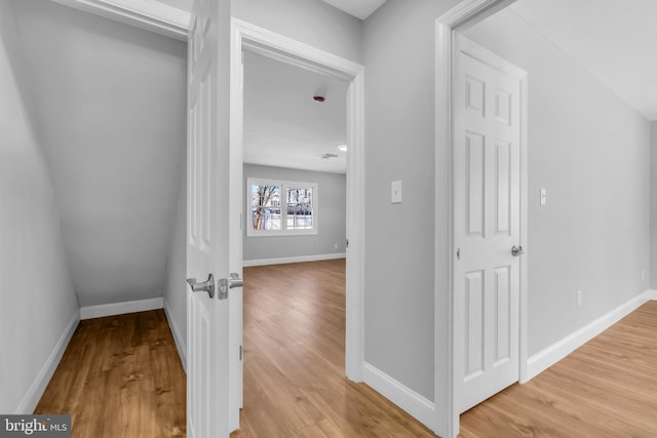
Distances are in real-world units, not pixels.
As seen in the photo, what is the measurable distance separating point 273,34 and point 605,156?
132 inches

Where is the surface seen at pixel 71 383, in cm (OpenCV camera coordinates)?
(-171, 109, 199)

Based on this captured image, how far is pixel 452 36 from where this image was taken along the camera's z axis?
149 cm

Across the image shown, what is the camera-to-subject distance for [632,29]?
2107mm

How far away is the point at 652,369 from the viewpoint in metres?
2.18

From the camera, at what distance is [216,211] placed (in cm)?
87

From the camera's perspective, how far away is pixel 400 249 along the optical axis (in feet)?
5.81

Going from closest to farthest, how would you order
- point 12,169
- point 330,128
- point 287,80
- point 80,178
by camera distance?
1. point 12,169
2. point 80,178
3. point 287,80
4. point 330,128

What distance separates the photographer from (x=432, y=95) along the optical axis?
1.57 meters

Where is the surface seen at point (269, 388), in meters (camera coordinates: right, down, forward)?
(-0.38, 1.10, 1.93)

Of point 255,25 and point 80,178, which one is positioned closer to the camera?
point 255,25

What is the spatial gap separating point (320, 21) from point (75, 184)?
208 cm

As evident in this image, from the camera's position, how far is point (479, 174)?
1747 mm

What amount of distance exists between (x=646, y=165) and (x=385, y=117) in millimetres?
4310

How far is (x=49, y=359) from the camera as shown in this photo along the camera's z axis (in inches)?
81.0

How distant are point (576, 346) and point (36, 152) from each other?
4.15 m

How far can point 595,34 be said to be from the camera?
85.0 inches

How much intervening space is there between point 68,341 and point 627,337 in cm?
500

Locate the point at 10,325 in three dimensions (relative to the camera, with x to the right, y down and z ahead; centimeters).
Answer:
(-155, 52, 146)

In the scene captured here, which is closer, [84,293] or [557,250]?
[557,250]

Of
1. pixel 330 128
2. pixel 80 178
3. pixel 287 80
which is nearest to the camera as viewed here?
pixel 80 178

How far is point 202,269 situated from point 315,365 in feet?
4.99

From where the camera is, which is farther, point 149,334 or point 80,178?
point 149,334
